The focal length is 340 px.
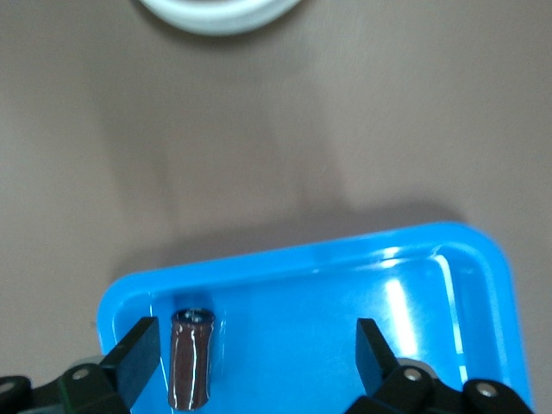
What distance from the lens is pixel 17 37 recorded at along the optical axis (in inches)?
9.83

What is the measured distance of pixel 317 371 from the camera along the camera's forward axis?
23.6 cm

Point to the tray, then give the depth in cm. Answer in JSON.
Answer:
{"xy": [414, 285], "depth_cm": 22.3}

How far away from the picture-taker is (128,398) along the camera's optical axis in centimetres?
11.9

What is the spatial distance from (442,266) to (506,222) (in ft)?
0.163

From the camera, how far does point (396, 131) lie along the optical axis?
22.0 cm

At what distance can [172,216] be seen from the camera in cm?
24.4

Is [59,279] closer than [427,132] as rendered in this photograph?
No

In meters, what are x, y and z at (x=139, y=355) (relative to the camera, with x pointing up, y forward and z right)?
(-0.056, 0.129, -0.054)

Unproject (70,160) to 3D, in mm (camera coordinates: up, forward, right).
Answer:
(38, 252, -158)

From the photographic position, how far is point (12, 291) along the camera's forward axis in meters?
0.266

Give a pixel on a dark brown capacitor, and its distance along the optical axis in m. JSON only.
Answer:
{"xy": [191, 359], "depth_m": 0.220}

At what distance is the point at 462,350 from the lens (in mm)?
222

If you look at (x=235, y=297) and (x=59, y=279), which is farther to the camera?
(x=59, y=279)

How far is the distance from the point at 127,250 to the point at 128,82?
124 millimetres

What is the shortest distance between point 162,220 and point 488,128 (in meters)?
0.231

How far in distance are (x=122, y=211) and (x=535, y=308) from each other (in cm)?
29.4

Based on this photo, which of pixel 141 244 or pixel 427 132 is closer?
pixel 427 132

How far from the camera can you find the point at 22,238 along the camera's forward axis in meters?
0.262
